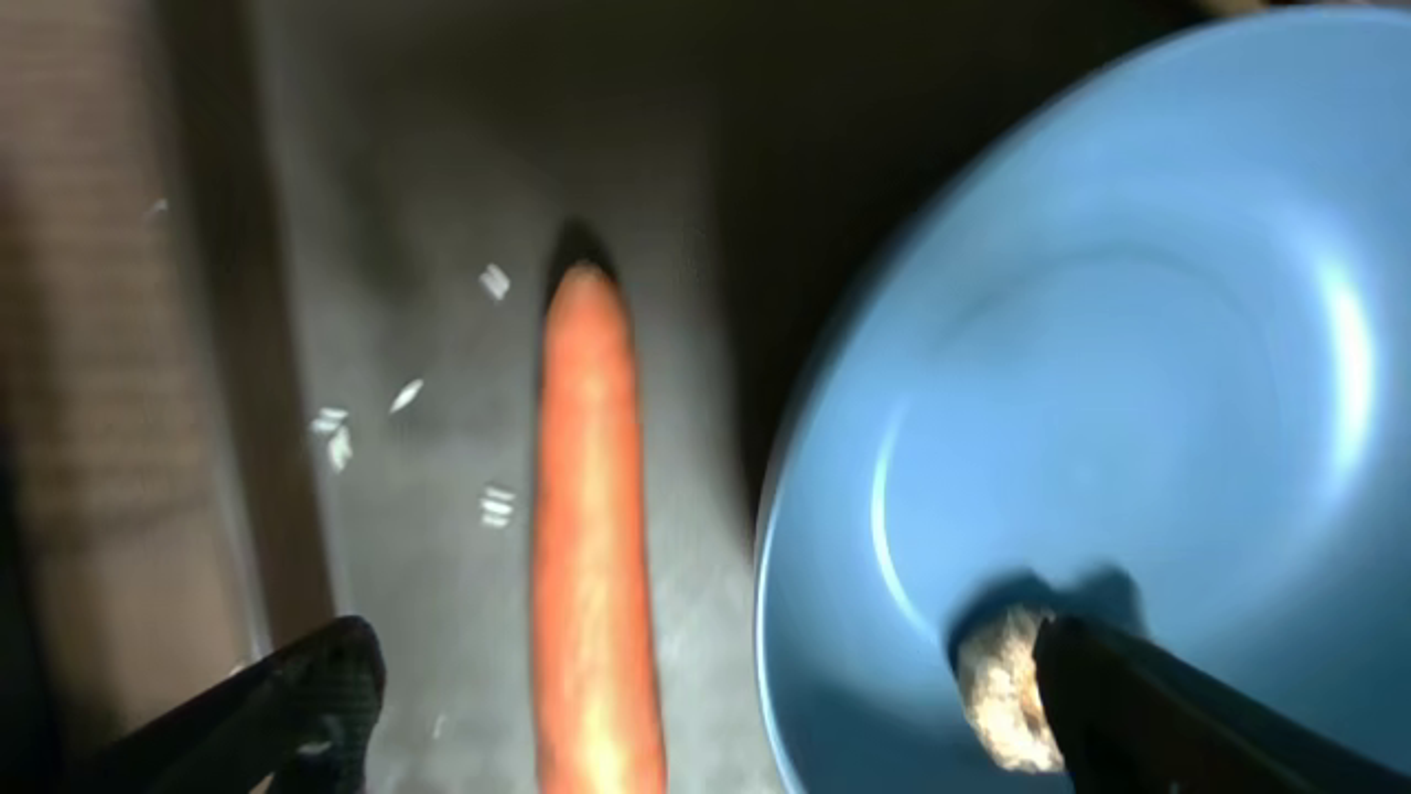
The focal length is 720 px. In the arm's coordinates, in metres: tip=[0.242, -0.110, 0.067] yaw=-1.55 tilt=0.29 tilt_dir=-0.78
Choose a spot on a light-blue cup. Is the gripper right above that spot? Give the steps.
Light-blue cup: pixel (1099, 428)
Spot straight below the gripper: (648, 486)
Offset right in the image ≈ 0.116 m
Offset up in the image ≈ 0.004 m
Image right, in the arm's axes = (cos(yaw), sin(yaw)) = (cos(-1.55), sin(-1.55)) = (0.021, -1.000)
Image up, in the arm's axes = (-sin(yaw), cos(yaw)) = (1.000, 0.021)
Move = offset right * image right + offset up * image up = 0.116 * (0.021, -1.000) + 0.004 * (1.000, 0.021) = (0.006, -0.116) m
New position = tip + move = (0.242, -0.110) + (0.006, -0.116) = (0.248, -0.226) m
Length of the move = sqrt(0.006^2 + (-0.116)^2) = 0.116 m
Lined up (within 0.02 m)? 0.116 >= 0.02, so no
